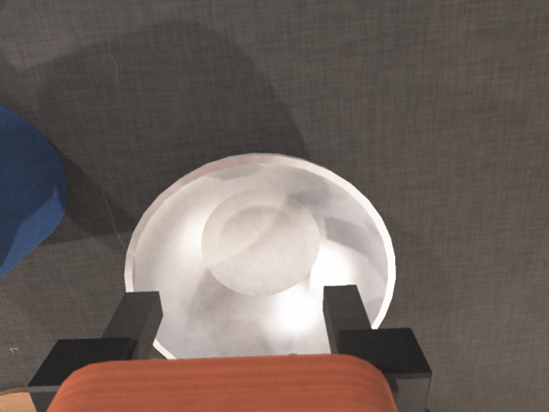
Please determine how far apart the surface at 142,25 and the surface at 528,74 are.
(A) 173 millimetres (B) 245 millimetres
(A)
Please determine how far apart the bowl at 257,257 and the surface at 396,272 are.
(A) 253 millimetres (B) 140 millimetres (C) 458 millimetres (D) 77 millimetres
(D)
Please determine how far apart the surface at 282,209 and the surface at 146,290 are.
(A) 73 millimetres (B) 49 millimetres
(A)
Please determine how far apart the surface at 59,23 and the surface at 547,61 are.
(A) 37 millimetres (B) 213 millimetres (C) 119 millimetres (D) 67 millimetres
(B)
Is the surface at 142,25 nearer than 360 millimetres to the camera or not?
(A) No (B) Yes
(B)
